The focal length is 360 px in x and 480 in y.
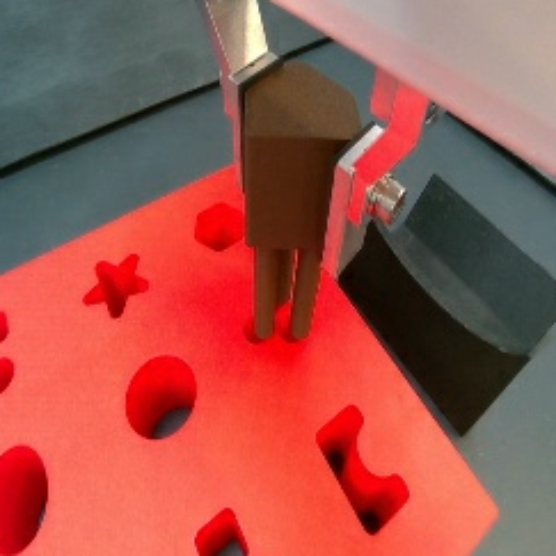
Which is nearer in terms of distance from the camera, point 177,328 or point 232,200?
point 177,328

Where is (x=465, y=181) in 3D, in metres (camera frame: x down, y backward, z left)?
(-0.071, -0.352, -0.184)

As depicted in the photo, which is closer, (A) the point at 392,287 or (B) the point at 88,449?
(B) the point at 88,449

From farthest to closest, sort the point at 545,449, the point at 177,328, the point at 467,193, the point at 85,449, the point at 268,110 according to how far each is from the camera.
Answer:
the point at 467,193 > the point at 545,449 > the point at 177,328 > the point at 85,449 > the point at 268,110

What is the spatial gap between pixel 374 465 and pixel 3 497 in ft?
0.572

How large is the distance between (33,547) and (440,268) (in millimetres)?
284

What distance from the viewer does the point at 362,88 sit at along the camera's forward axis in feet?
1.415

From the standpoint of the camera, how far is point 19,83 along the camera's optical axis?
1.071 ft

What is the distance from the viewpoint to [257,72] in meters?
0.130

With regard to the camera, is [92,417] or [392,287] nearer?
[92,417]

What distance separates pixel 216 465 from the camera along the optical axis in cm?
16.4

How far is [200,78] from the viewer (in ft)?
1.334

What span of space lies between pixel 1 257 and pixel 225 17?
0.266 metres

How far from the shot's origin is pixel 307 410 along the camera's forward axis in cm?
17.9

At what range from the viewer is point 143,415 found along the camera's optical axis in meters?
0.198

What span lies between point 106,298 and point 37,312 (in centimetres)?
3.7

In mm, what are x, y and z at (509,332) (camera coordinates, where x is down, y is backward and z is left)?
(30, -259, -167)

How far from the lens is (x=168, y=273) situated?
217 millimetres

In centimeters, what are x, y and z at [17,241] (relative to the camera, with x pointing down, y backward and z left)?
(-2.3, -29.1, 21.6)

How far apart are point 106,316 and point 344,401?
13.5 centimetres

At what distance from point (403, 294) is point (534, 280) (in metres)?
0.104

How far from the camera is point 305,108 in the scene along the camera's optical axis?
0.124 m

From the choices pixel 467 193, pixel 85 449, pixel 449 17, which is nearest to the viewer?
pixel 449 17
